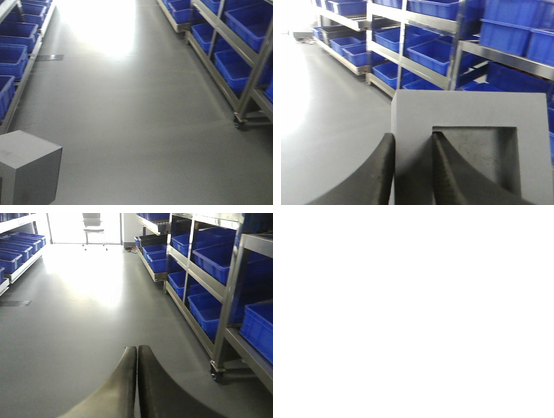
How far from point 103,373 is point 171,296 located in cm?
139.4

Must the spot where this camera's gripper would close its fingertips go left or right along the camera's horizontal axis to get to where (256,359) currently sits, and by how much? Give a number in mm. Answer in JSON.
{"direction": "right", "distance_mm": 560}

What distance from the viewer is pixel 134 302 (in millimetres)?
2372

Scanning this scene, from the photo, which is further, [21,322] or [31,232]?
[31,232]

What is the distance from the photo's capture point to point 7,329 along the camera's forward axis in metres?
1.861

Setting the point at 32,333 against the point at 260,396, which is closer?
the point at 260,396

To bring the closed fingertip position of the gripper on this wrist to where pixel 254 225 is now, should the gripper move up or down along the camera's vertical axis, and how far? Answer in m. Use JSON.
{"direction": "up", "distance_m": 0.437}

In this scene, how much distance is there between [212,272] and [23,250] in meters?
2.820

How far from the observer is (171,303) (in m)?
2.335

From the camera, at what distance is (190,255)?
1.751 meters

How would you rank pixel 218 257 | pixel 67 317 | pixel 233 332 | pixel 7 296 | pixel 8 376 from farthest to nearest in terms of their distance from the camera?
pixel 7 296 → pixel 67 317 → pixel 218 257 → pixel 8 376 → pixel 233 332

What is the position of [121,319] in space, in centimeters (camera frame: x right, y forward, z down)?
(-13.6, 203.4, 10.1)

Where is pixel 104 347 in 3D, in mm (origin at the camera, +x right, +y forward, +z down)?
(-245, 1634, 300)

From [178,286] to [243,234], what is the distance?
127.9cm

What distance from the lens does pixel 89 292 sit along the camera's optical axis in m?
2.642

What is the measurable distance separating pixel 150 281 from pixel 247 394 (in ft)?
6.511

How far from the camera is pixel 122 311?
7.175 feet

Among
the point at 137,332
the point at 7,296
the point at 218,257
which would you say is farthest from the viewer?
the point at 7,296

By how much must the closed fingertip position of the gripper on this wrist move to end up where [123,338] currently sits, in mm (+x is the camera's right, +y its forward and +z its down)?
(-106, 1626, 216)

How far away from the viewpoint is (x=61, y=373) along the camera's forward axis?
55.07 inches

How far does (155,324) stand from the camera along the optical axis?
1.938 m

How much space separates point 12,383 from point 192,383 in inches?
44.16

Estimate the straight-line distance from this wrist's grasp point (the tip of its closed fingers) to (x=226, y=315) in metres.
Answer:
1.187

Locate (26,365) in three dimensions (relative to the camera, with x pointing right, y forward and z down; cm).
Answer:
(-75.0, 146.2, 38.9)

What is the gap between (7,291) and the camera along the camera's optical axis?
266.2cm

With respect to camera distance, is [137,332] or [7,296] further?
[7,296]

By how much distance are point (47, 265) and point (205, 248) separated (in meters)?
2.963
